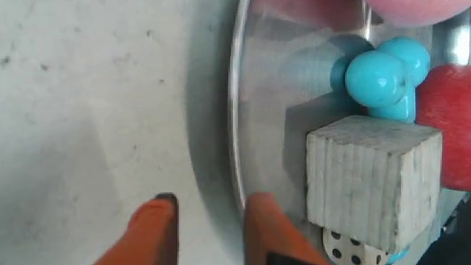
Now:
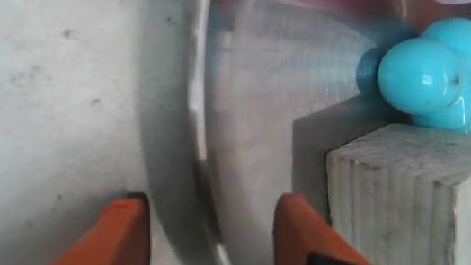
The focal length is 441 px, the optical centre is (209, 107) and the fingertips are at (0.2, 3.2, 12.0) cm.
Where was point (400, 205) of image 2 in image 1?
[361, 171]
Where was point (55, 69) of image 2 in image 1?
[139, 57]
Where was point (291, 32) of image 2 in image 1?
[288, 42]
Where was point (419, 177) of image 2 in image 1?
[376, 150]
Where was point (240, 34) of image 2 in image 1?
[255, 41]
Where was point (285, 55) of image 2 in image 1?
[283, 59]
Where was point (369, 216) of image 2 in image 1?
[338, 180]
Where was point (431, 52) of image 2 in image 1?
[384, 61]
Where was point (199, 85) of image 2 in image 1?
[236, 74]
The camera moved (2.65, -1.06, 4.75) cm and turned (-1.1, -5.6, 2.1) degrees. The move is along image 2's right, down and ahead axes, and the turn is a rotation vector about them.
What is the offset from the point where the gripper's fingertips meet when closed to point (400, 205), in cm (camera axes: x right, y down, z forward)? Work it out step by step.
In image 1: (361, 171)
Lens distortion: small
Corrected for the turn = (361, 171) rotated by (1.1, 5.6, -2.1) degrees = (413, 158)
Shift in y = 158 - 205 = -47 px
Pixels from centre = 158 - 107 = 51 px
Depth = (focal length * move down - pixels from centre * move ahead) / shift = (441 * (-1.06) - 51 * 4.75) / (-47) = (-467.46 - 242.25) / (-47) = -709.71 / (-47) = 15.1 cm
Right of the camera ≈ 6.4 cm
Down from the camera ≈ 3.3 cm
From the fingertips = (right, down, depth) - fingertips = (6.4, 3.3, 15.1) - (0.2, 3.2, 12.0) = (6.2, 0.1, 3.1) cm
Between the fingers? no
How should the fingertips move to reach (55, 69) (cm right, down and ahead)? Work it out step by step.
In image 1: (139, 57)
Lens distortion: small
Corrected for the turn = (139, 57) rotated by (1.1, 5.6, -2.1) degrees = (181, 51)
Shift in x = 181 - 55 = 126 px
Pixels from centre = 181 - 209 = -28 px
Depth = (focal length * move right - pixels from centre * move ahead) / shift = (441 * 2.65 - (-28) * 4.75) / 126 = (1168.65 - (-133)) / 126 = 1301.65 / 126 = 10.3 cm
Right of the camera = (x - centre x) * depth / focal length = (55 - 209) * 10.3 / 441 = -3.6 cm
Down from the camera = (y - centre y) * depth / focal length = (69 - 107) * 10.3 / 441 = -0.9 cm
From the fingertips = (right, down, depth) - fingertips = (-3.6, -0.9, 10.3) - (0.2, 3.2, 12.0) = (-3.8, -4.1, -1.7) cm
Between the fingers? no
